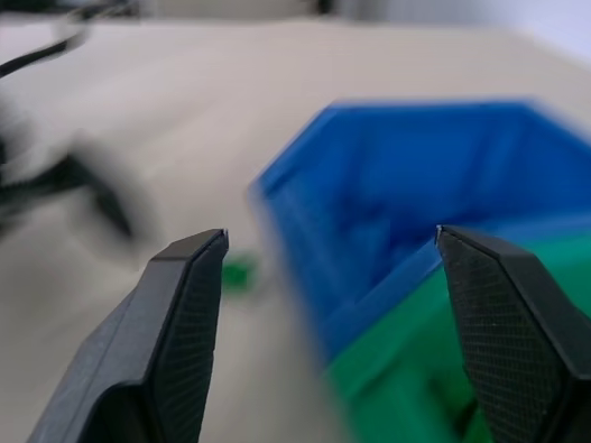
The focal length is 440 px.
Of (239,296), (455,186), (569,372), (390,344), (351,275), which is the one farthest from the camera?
(455,186)

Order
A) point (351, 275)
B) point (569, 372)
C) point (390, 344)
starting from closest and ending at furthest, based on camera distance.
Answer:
point (569, 372) < point (390, 344) < point (351, 275)

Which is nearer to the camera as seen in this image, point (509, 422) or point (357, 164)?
point (509, 422)

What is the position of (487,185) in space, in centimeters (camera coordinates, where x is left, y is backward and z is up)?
(-12.5, -28.4, 2.3)

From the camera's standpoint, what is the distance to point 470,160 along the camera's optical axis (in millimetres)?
270

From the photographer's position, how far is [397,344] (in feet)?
0.444

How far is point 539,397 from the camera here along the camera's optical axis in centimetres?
6.1

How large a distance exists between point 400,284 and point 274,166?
11.5 cm

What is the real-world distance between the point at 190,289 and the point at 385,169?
0.650 ft

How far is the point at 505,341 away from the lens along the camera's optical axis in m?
0.070

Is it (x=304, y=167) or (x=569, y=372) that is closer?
(x=569, y=372)

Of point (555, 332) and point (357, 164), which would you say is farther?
point (357, 164)

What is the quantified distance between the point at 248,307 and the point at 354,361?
83mm

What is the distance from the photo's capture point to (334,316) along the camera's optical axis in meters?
0.162

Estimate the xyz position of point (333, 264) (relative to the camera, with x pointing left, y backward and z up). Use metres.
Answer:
(-0.016, -0.183, -0.017)

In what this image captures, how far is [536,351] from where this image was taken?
6.1 centimetres

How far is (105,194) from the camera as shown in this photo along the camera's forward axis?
0.206 metres

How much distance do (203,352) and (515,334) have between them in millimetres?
52

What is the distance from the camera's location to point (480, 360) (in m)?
0.079

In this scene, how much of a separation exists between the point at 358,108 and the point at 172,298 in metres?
0.184

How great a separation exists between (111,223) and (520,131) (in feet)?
0.789

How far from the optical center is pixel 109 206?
0.207 metres

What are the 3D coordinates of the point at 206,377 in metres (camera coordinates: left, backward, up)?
(0.016, -0.082, -0.028)
